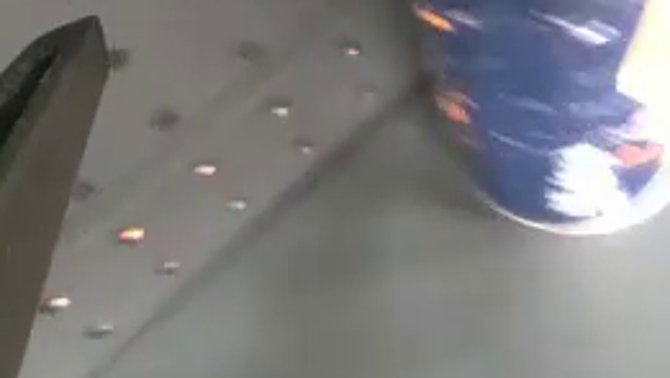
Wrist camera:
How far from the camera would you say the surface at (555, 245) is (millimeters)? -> The camera is 227 millimeters from the surface at (555, 245).
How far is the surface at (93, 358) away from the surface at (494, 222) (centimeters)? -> It's about 11.1 centimeters.
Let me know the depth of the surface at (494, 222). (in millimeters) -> Looks like 233 millimeters.
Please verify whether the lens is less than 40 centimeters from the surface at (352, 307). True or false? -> true
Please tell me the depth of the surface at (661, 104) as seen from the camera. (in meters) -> It's about 0.185 meters away.
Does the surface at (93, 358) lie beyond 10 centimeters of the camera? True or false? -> true
